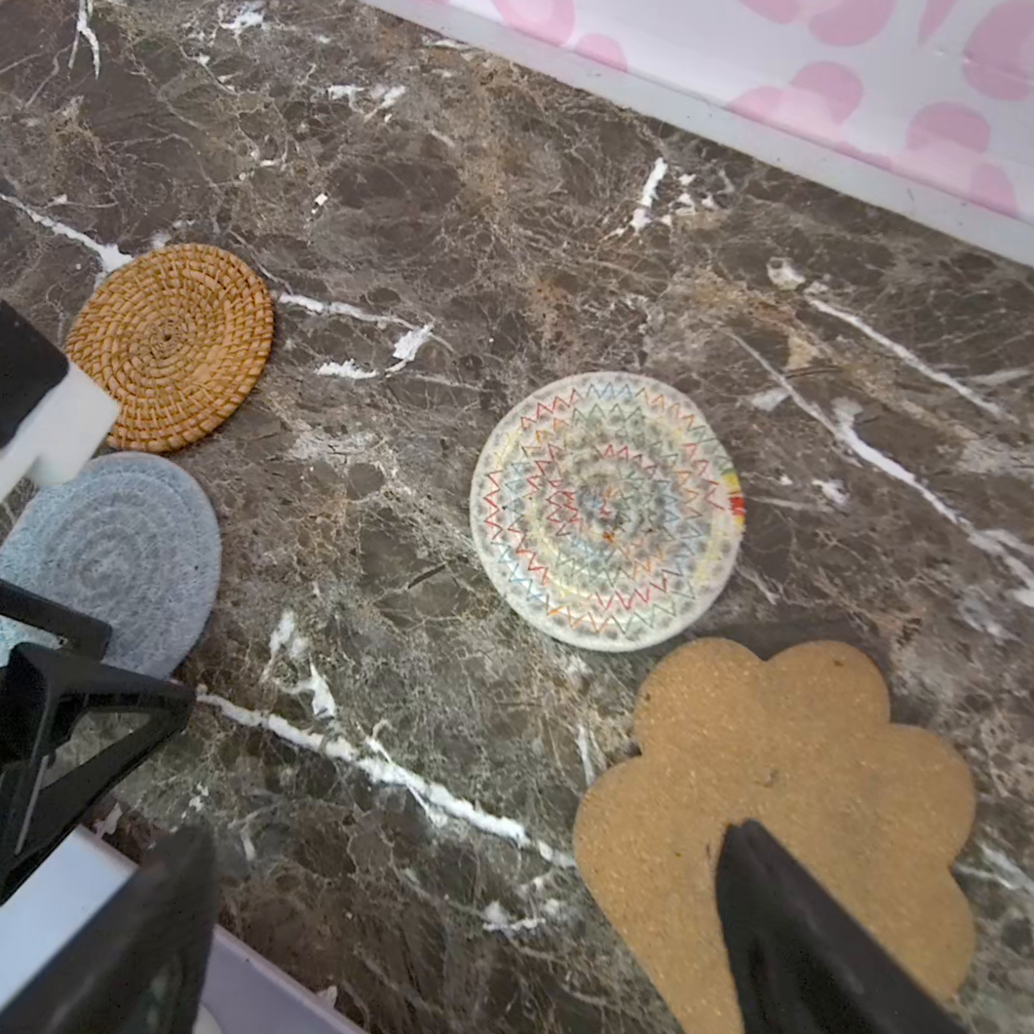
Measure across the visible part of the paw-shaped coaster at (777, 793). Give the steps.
Actual span ≈ 12.6 cm
Edge pixels: (594, 900), (969, 771)
Span in the image = √((969 - 594)² + (900 - 771)²) = 397 px
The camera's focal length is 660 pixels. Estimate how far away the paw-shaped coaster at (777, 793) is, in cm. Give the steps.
Distance from the camera = focal length × actual span / span in the image = 660 × 12.6 / 397 = 20.9 cm
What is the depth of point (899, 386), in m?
0.26
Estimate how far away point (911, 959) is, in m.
0.20
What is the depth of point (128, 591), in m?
0.28
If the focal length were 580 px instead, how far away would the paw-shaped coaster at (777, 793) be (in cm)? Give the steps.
Distance from the camera = focal length × actual span / span in the image = 580 × 12.6 / 397 = 18.4 cm
